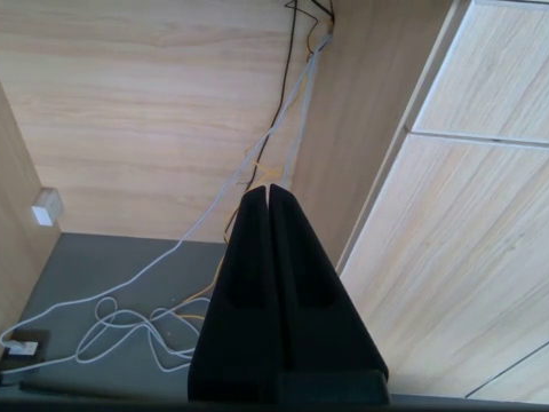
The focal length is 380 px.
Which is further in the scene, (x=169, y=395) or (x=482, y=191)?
(x=169, y=395)

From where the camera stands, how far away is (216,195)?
113.5 centimetres

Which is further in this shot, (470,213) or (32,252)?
(32,252)

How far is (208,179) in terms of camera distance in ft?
3.568

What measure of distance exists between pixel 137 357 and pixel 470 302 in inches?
32.69

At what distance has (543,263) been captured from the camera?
60.5 centimetres

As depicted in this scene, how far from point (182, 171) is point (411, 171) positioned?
2.424 ft

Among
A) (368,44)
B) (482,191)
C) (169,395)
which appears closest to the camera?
(482,191)

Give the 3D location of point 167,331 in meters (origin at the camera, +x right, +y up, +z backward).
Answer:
(-0.312, -0.365, -1.074)

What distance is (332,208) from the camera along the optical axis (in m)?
0.659

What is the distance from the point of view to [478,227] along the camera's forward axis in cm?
53.5

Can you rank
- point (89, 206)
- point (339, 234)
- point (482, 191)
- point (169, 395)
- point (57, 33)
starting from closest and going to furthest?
1. point (482, 191)
2. point (339, 234)
3. point (57, 33)
4. point (169, 395)
5. point (89, 206)

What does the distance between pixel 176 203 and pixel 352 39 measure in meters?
0.733

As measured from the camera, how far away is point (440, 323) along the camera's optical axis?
730 millimetres

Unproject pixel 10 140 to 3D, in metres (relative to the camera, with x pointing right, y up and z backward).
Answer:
(-0.671, 0.168, -0.912)

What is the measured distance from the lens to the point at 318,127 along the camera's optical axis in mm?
796

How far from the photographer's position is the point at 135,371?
0.996 meters

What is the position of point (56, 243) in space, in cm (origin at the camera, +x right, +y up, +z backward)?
(-72.0, -12.4, -119.2)

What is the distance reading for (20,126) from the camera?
0.937 meters

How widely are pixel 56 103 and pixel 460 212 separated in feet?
2.968

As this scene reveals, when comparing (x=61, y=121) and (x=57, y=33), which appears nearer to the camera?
(x=57, y=33)

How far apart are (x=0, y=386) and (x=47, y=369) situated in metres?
0.113

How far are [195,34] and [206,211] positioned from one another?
0.540 meters
